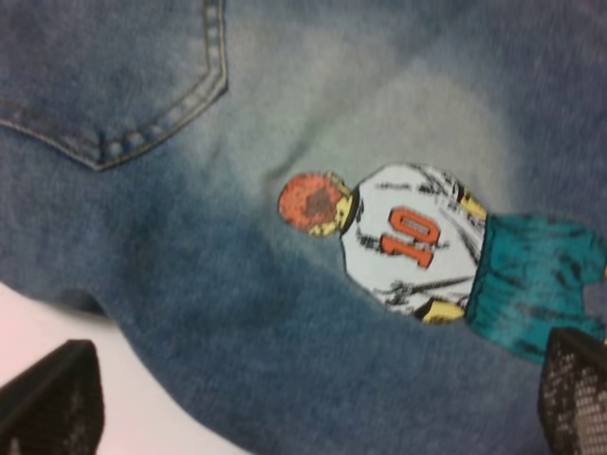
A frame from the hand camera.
(1) Tell me the distance from the camera to the spot at column 310, row 188. I need it in cm. Leave out the unit.
Solution: 23.2
(2) If I'm looking through this camera, how far away is the spot at column 339, row 409? I need it in cm. Leave out the unit.
Solution: 22.1
(3) Tell me how far into the scene the spot at column 324, row 304 sits, measured from the camera. I need it in cm. Leave out the unit.
Solution: 22.7
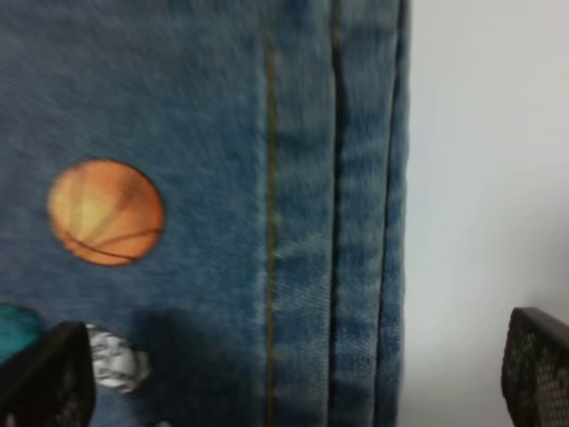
(4) Tell me the distance from the camera to the spot at column 336, row 410. I need it in cm. Leave out the unit.
Solution: 15.1
(5) If I'm looking through this camera, how far away is the spot at column 160, row 73? I need it in cm. Leave out the unit.
Solution: 13.3
(6) Tell me how far into the scene the spot at column 151, row 279 sits, measured from the camera. I need it in cm. Leave out the unit.
Solution: 14.2
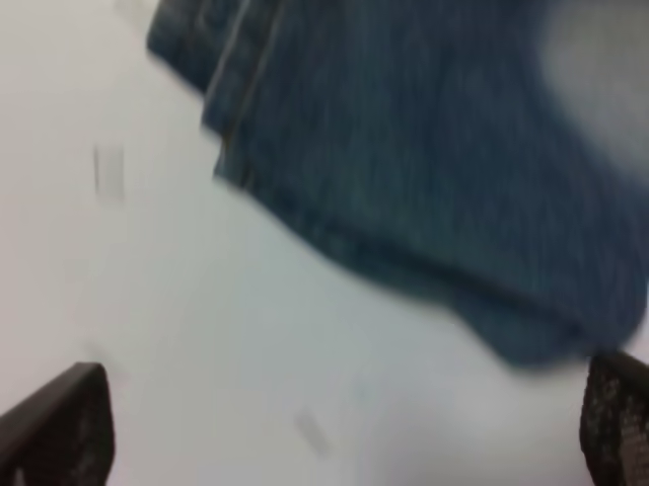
(7) Tell me the distance from the camera to the spot at column 518, row 266. I need it in cm. Leave out the unit.
Solution: 28.3
(8) If I'm looking through this camera, how far away is the spot at column 593, row 181? I need it in cm. Leave out the unit.
Solution: 28.6
(9) Tell me how far into the scene the spot at column 556, row 256 sits, measured from the camera. I need it in cm. Leave out the unit.
Solution: 28.2
